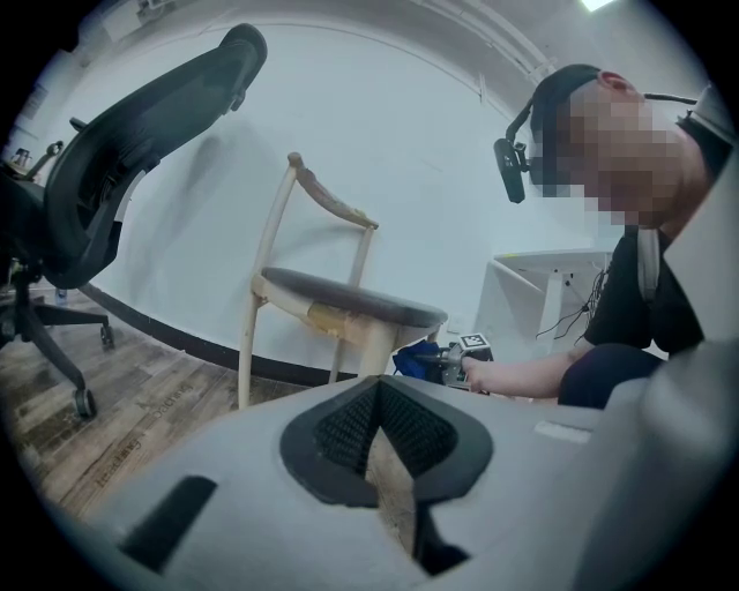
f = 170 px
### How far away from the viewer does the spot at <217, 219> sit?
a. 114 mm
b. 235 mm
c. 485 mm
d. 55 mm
c

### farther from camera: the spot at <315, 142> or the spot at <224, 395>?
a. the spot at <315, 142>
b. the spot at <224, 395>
a

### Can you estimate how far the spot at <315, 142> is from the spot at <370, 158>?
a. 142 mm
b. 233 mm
b

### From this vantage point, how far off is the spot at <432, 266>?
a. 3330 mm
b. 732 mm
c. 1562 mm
b

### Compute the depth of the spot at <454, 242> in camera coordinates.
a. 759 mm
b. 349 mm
a

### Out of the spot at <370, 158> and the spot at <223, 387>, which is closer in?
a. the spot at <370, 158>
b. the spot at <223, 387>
b

